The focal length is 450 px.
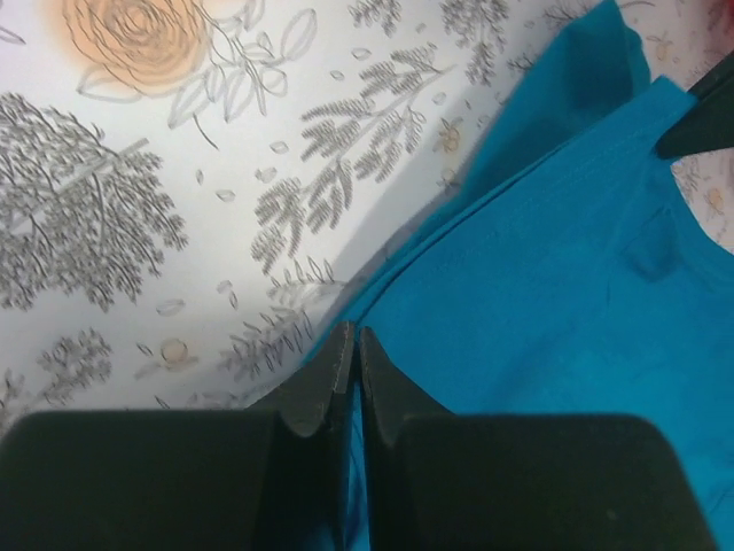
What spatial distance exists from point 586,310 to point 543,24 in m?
0.135

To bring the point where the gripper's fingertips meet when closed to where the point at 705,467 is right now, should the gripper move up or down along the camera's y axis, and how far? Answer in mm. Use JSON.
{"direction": "down", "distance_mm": 103}

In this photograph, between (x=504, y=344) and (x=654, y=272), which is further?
(x=654, y=272)

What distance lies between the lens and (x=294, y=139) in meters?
0.155

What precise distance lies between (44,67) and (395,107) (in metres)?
0.112

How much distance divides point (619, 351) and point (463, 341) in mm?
108

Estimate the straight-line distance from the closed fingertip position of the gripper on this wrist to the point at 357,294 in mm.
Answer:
25

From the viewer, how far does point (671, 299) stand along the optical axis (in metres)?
0.255

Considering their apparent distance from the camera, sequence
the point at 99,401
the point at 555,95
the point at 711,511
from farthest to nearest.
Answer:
the point at 711,511
the point at 555,95
the point at 99,401

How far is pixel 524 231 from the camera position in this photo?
0.639 ft

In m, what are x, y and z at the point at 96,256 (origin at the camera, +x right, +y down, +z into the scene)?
(-0.077, -0.007, 0.132)

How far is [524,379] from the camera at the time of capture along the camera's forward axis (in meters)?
0.210

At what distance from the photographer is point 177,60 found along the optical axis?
5.37 inches

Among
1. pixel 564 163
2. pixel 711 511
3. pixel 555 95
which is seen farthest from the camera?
pixel 711 511

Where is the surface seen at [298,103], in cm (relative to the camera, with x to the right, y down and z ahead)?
(-2.0, -6.0, 15.4)

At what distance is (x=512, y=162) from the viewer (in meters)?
0.191

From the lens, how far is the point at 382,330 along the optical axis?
0.567 ft

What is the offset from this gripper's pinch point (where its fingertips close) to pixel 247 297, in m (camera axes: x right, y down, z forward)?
(-0.036, -0.012, 0.003)

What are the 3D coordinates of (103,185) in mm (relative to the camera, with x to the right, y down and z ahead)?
(-75, -28, 131)

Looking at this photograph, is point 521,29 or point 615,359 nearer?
point 521,29

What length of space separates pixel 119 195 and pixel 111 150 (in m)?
0.013

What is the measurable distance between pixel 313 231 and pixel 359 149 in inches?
1.38

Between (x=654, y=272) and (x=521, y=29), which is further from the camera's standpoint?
(x=654, y=272)

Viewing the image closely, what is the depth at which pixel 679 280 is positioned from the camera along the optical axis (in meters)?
0.256

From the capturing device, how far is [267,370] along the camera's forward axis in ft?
0.519

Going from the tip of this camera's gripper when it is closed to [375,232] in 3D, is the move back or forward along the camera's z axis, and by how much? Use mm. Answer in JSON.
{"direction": "forward", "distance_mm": 23}

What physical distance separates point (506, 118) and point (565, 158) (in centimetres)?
3.2
